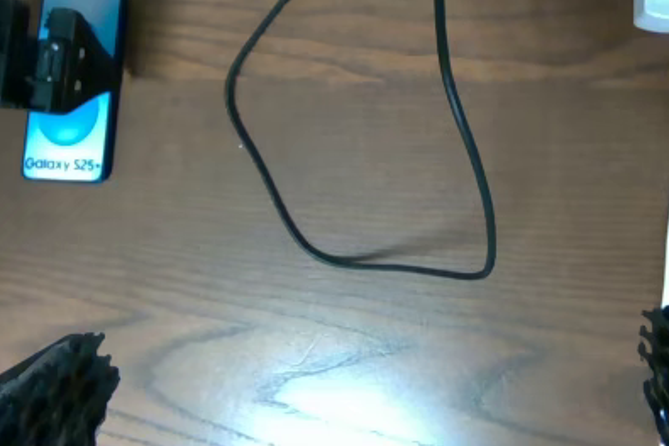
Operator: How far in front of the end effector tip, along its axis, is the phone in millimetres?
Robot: 319
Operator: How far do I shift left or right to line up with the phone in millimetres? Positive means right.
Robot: -223
